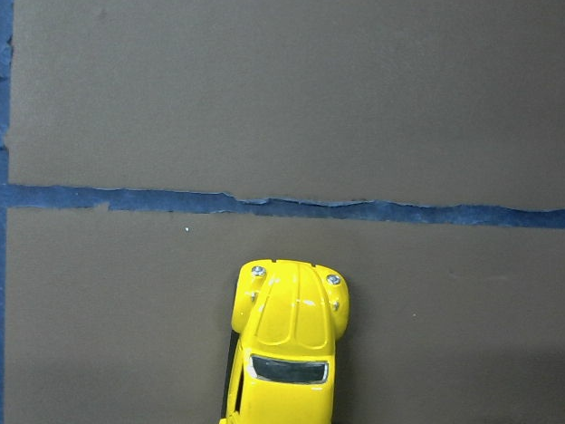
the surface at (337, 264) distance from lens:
7.6 inches.
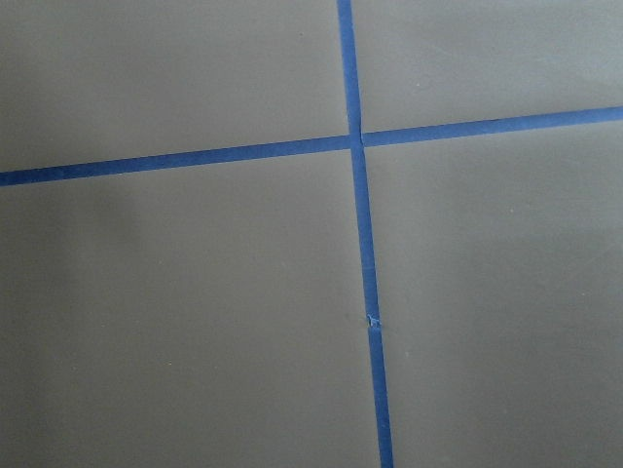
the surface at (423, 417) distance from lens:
13.5 inches.
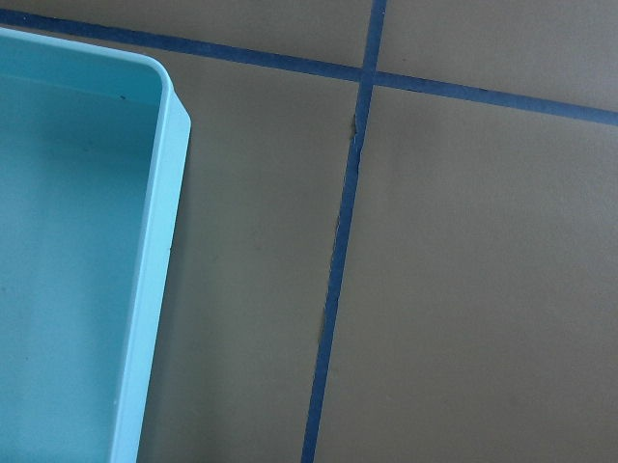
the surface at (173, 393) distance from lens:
13.7 inches.
